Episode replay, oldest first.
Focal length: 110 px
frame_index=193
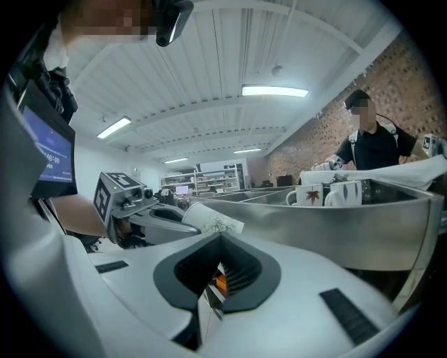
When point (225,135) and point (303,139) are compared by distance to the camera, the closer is point (303,139).
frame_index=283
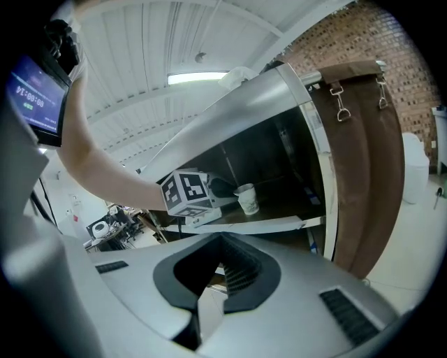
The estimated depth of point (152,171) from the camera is 0.33 m.
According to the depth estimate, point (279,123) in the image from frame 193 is 2.44 m from the camera.
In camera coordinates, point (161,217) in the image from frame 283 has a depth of 0.53 m.
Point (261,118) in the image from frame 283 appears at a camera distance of 0.16 m.
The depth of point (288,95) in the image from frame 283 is 0.12 m.
